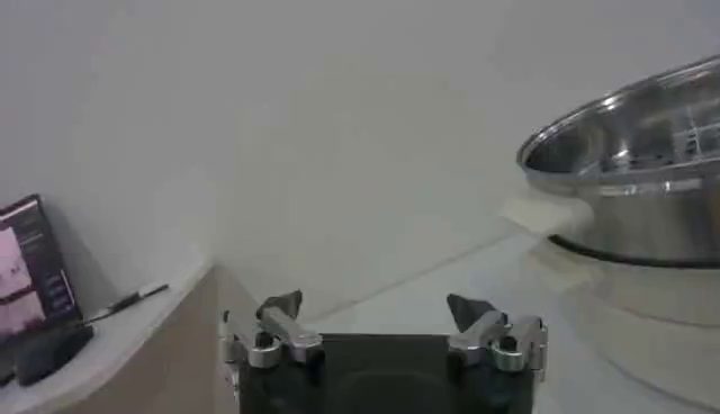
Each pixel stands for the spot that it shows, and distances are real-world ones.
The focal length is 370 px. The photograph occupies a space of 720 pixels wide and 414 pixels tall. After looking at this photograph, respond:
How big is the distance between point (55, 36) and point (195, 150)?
0.283 metres

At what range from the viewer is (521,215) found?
323 mm

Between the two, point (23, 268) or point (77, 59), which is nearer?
point (77, 59)

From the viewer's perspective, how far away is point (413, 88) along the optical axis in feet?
2.092

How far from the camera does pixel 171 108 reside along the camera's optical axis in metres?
0.646

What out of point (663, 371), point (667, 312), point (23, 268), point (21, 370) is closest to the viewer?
point (667, 312)

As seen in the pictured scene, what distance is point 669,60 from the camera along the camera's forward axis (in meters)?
0.624

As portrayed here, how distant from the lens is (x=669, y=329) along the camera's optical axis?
283mm

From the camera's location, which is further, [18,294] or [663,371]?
[18,294]

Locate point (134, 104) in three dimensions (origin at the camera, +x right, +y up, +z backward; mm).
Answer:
(-390, 181, -644)

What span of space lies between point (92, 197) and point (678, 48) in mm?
1067

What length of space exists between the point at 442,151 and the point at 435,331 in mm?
310

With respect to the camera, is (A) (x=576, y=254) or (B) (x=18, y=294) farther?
(B) (x=18, y=294)

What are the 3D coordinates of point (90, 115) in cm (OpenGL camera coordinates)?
(-47.1, 16.3, -64.9)

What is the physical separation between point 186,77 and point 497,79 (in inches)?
21.01

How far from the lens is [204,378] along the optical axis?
0.616 meters

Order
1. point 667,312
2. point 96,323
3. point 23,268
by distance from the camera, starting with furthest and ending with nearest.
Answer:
point 23,268 > point 96,323 > point 667,312

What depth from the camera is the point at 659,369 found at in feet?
1.043

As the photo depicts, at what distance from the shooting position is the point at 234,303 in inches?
29.43

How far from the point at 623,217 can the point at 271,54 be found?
1.827 ft

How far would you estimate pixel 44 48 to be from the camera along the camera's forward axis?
62.1 centimetres

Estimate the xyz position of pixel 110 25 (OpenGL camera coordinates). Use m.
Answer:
(-0.409, 0.302, -0.610)

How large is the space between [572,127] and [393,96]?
298 mm
